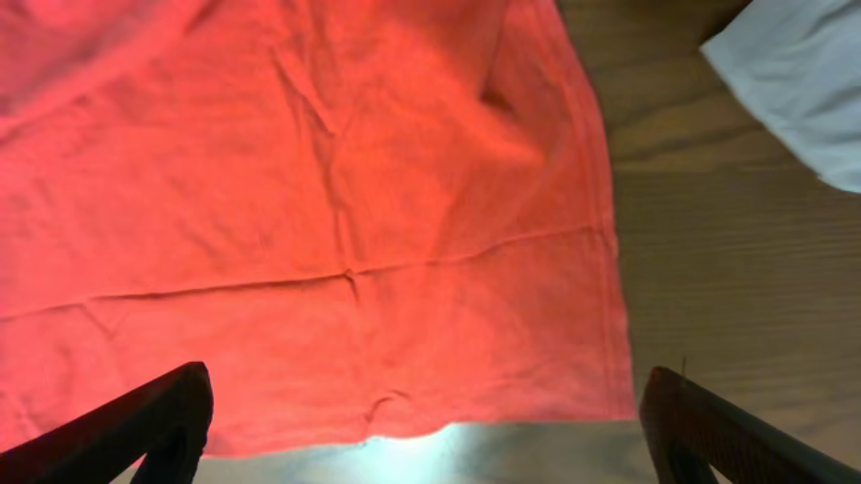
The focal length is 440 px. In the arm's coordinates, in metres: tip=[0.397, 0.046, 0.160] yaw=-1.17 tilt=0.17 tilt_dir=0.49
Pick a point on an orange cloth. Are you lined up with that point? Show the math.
Orange cloth: pixel (306, 209)
Where the gripper would land: (433, 225)
Offset right in the image ≈ -0.075 m
Offset up in the image ≈ 0.009 m
Image right, in the arm's axes = (cos(yaw), sin(yaw)) = (cos(-1.17), sin(-1.17)) = (0.390, -0.921)
Image up, in the arm's axes = (-sin(yaw), cos(yaw)) = (0.921, 0.390)
Move = offset right × image right + offset up × image up = -0.075 × (0.390, -0.921) + 0.009 × (0.921, 0.390) = (-0.021, 0.073) m
New position = tip + move = (0.397, 0.046) + (-0.021, 0.073) = (0.376, 0.119) m
Length of the move = √((-0.021)² + 0.073²) = 0.076 m
Lined up (within 0.02 m)? 0.076 ≥ 0.02, so no
